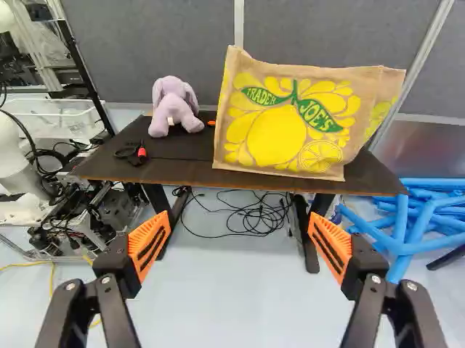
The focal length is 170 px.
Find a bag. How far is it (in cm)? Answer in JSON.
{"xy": [299, 121], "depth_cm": 51.0}
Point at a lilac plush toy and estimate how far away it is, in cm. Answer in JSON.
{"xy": [175, 99], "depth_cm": 77.2}
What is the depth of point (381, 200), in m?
1.215
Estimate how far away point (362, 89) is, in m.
0.434
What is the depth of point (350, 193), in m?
0.528
